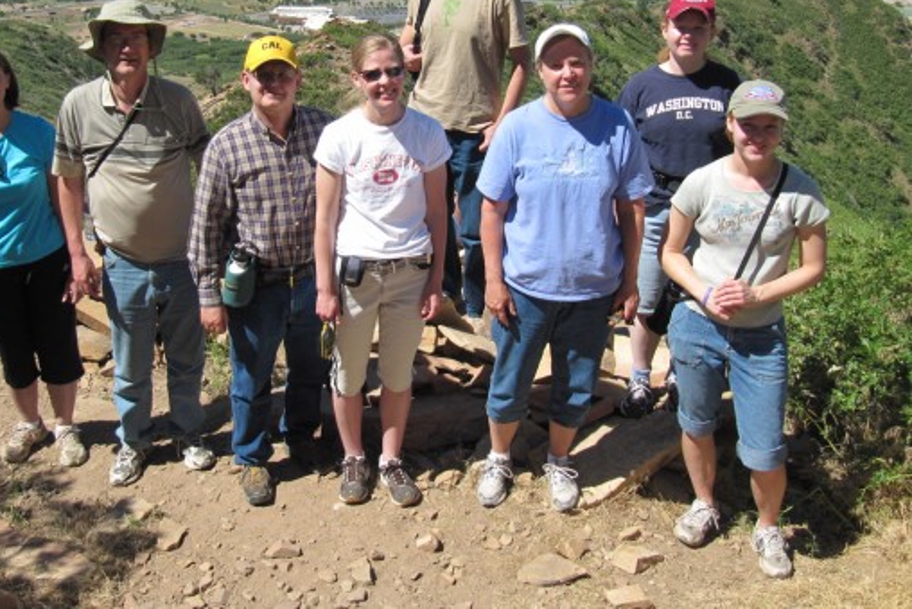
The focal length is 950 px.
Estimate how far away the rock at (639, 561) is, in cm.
363.5
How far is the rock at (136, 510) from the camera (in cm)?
405.1
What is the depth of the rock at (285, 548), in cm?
374.4
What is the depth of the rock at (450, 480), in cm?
414.5
